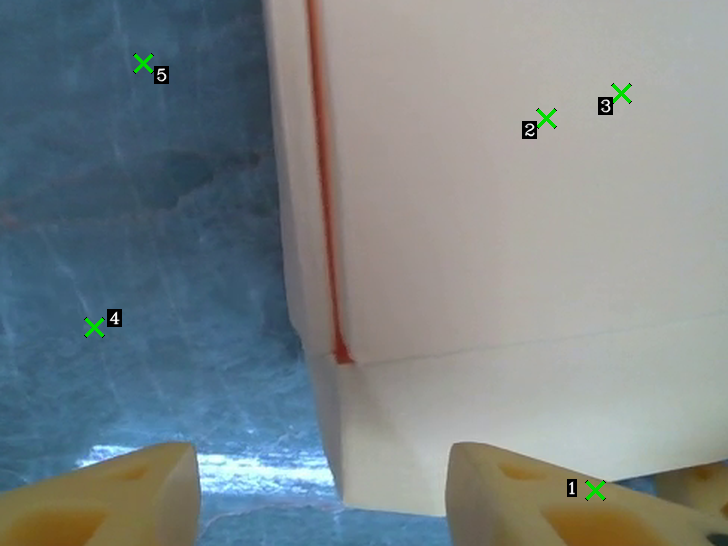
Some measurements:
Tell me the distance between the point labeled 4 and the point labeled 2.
Best guess: 12.2 centimeters.
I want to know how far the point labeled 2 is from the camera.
About 10.7 centimeters from the camera.
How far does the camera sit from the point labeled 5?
About 14.7 centimeters.
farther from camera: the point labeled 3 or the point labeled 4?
The point labeled 4 is further away.
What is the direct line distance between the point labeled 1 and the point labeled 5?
~13.8 centimeters
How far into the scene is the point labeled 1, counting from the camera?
Maybe 7.7 centimeters.
